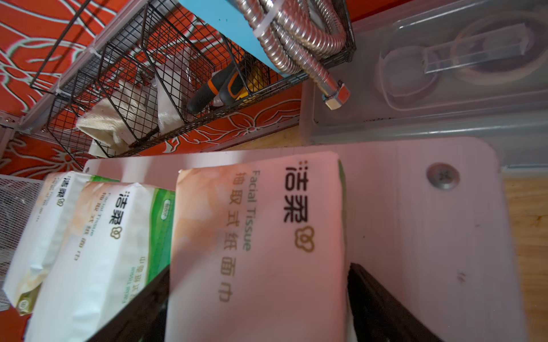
lateral move to align with the white pack @ column 52, row 213 (millimetres; count right as positive) ... -235
the white pack @ column 52, row 213 camera distance (millimetres) ... 207
